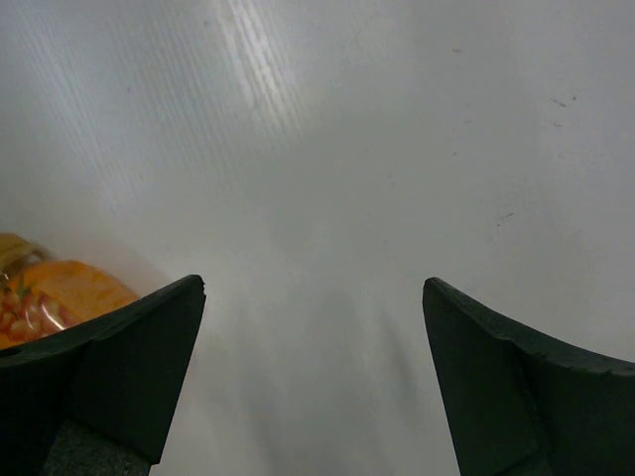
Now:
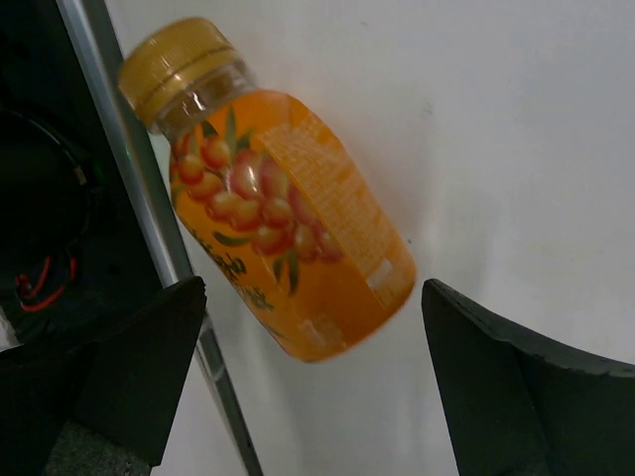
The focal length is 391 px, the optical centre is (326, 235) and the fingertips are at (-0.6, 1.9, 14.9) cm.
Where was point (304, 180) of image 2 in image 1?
[69, 302]
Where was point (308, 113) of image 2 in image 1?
[84, 267]
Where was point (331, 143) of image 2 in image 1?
[100, 279]
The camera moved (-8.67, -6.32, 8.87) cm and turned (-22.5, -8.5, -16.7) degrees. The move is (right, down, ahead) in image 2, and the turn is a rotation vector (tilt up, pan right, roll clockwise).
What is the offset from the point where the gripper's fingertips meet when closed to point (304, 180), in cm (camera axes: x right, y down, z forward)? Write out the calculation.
In image 1: (69, 302)
Lens distortion: small
With the camera's turn undone = (69, 302) rotated by (22.5, 8.5, 16.7) degrees = (150, 82)
Parallax in x = 150 - 304 = -154 px
Pixels from centre = 150 - 326 = -176 px
Depth = (focal length × move right - pixels from centre × move ahead) / parallax = (391 × (-8.67) - (-176) × 8.87) / (-154) = (-3389.97 - (-1561.12)) / (-154) = -1828.85 / (-154) = 11.9 cm
Right of the camera = (x - centre x) × depth / focal length = (304 - 326) × 11.9 / 391 = -0.7 cm
Down from the camera = (y - centre y) × depth / focal length = (180 - 235) × 11.9 / 391 = -1.7 cm
Offset = (right, down, depth) - fingertips = (-0.7, -1.7, 11.9) - (-0.6, 1.9, 14.9) = (-0.1, -3.6, -3.0) cm
If I closed now, would that point be between the fingertips? no
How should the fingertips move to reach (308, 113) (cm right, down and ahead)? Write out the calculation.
In image 1: (84, 267)
Lens distortion: small
With the camera's turn undone = (84, 267) rotated by (22.5, 8.5, 16.7) degrees = (166, 50)
Parallax in x = 166 - 308 = -142 px
Pixels from centre = 166 - 326 = -160 px
Depth = (focal length × move right - pixels from centre × move ahead) / parallax = (391 × (-8.67) - (-160) × 8.87) / (-142) = (-3389.97 - (-1419.2)) / (-142) = -1970.77 / (-142) = 13.9 cm
Right of the camera = (x - centre x) × depth / focal length = (308 - 326) × 13.9 / 391 = -0.6 cm
Down from the camera = (y - centre y) × depth / focal length = (113 - 235) × 13.9 / 391 = -4.3 cm
Offset = (right, down, depth) - fingertips = (-0.6, -4.3, 13.9) - (-0.6, 1.9, 14.9) = (0.0, -6.2, -1.0) cm
If I closed now, would that point be between the fingertips? no
